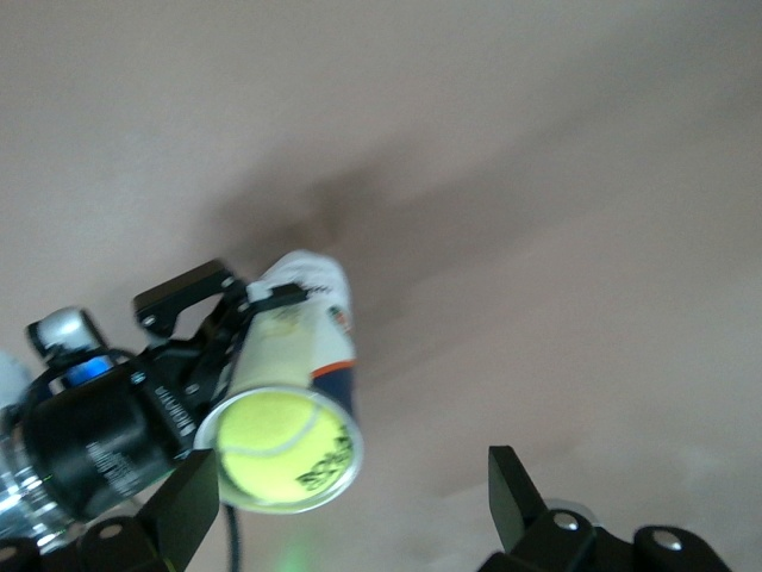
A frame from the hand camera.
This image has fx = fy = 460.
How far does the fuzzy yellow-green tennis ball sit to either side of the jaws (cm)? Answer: 3.6cm to the left
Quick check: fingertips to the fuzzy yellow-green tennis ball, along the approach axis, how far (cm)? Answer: 5.0cm
